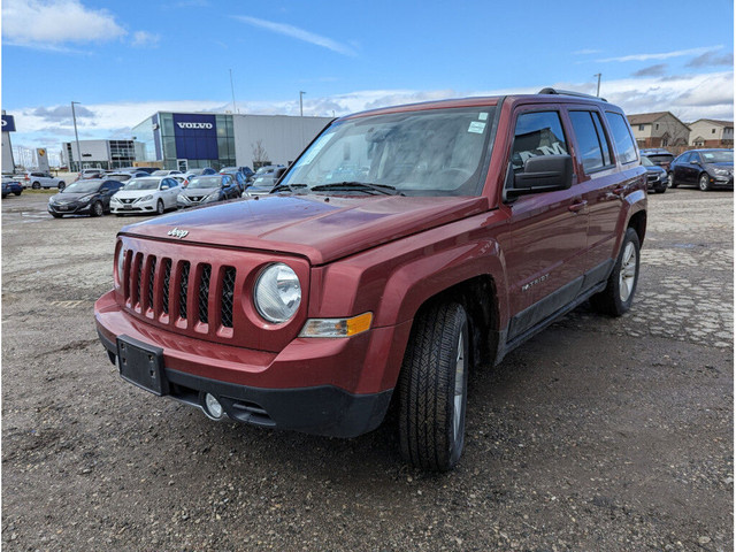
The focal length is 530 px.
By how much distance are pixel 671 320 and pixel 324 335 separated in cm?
416

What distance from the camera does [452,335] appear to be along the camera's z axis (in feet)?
8.07

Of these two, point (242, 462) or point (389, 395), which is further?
point (242, 462)

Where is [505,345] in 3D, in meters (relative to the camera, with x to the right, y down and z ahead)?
(0.78, 0.39, 3.02)

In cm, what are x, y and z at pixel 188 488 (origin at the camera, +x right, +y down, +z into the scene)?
(-88, 104, 260)

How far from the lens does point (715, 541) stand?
2174 mm

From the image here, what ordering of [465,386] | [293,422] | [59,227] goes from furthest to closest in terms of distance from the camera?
[59,227] → [465,386] → [293,422]

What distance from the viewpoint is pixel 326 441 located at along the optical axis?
301 cm

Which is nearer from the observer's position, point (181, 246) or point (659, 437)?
point (181, 246)

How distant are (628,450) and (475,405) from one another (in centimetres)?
90

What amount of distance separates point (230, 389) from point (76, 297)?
526 centimetres

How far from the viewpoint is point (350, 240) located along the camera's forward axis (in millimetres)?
2170

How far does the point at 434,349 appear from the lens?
94.7 inches

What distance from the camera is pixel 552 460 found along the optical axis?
9.02 ft

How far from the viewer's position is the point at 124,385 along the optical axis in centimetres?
377

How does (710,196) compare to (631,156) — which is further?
(710,196)

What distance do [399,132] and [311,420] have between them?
80.3 inches

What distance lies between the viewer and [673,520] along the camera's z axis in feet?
7.52

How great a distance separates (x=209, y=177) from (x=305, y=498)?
64.4 ft

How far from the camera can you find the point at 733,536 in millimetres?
2199

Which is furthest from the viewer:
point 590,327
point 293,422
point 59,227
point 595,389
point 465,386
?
point 59,227

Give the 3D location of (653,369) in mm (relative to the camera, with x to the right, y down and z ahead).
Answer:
(2078, 681, 3863)

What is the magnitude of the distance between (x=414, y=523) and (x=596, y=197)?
9.22ft
